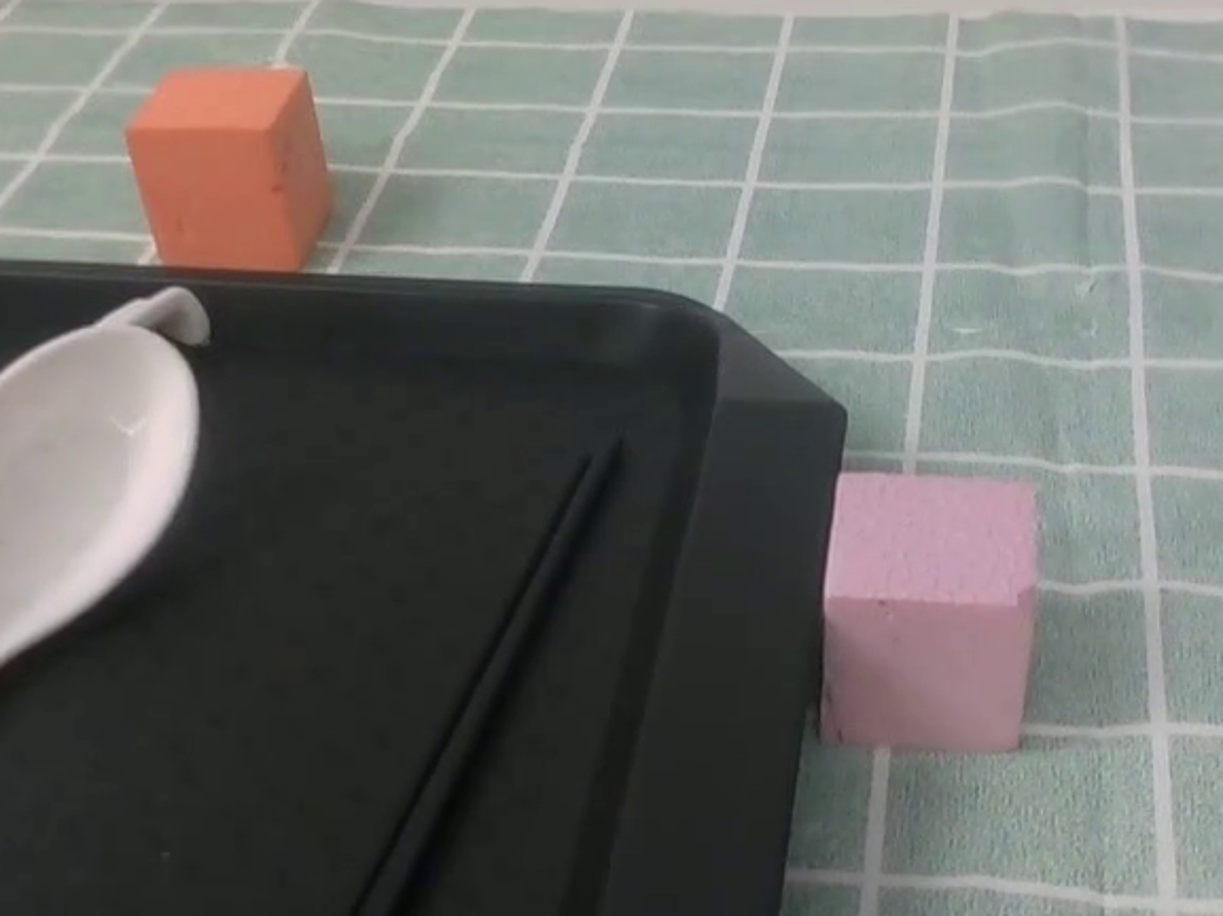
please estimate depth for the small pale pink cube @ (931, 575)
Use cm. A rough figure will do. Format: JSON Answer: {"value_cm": 32}
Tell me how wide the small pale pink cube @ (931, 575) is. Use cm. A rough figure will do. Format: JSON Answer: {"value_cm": 3}
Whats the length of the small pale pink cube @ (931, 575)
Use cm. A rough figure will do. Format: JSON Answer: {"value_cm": 5}
